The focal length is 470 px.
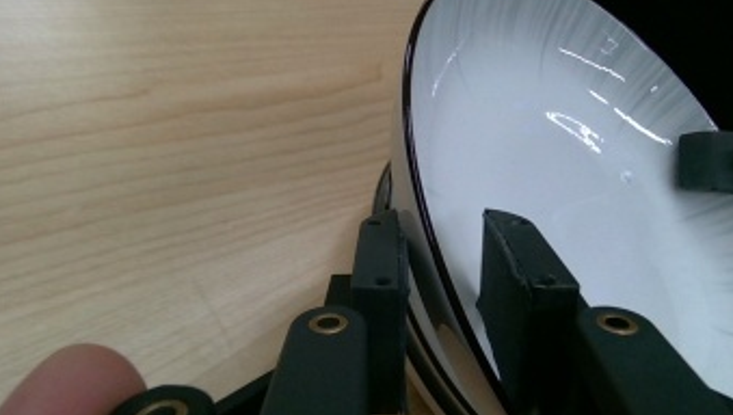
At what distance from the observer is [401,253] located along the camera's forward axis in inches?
3.51

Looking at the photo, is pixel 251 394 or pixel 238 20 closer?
pixel 251 394

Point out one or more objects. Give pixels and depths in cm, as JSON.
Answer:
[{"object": "plate", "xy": [593, 182], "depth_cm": 18.8}]

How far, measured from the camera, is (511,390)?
77mm

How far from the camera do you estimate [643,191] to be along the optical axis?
0.191m

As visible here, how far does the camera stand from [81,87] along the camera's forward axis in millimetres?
193

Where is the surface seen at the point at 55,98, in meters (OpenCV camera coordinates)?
(-0.116, -0.041, 0.186)

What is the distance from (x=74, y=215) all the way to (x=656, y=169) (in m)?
0.225

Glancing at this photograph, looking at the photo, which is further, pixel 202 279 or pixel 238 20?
pixel 238 20

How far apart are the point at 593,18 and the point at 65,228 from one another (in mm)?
216

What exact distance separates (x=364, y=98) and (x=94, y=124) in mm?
130

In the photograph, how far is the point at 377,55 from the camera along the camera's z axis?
11.49 inches

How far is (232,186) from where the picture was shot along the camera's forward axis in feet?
0.636

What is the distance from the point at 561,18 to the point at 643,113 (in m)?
0.057

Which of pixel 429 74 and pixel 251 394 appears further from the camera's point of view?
pixel 429 74

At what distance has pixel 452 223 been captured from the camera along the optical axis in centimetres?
13.7

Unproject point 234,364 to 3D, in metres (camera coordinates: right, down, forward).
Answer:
(-0.042, 0.051, 0.154)

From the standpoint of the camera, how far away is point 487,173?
0.536ft
